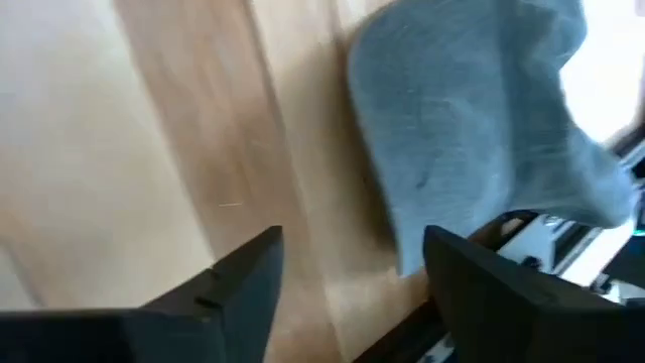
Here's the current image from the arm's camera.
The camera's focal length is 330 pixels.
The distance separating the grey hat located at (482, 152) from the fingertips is 4.0 in.
